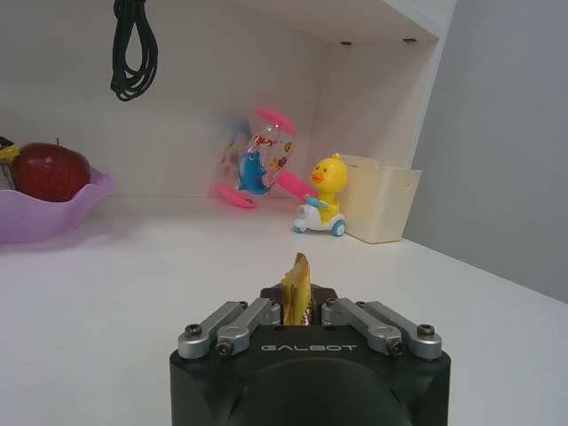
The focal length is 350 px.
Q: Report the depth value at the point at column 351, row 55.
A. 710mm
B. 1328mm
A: A
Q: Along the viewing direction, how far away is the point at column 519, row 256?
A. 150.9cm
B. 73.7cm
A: B
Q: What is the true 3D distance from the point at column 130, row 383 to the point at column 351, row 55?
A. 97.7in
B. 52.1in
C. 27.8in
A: C
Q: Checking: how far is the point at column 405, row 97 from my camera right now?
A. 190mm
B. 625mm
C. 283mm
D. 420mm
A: B
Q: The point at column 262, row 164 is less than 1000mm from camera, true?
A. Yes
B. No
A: A
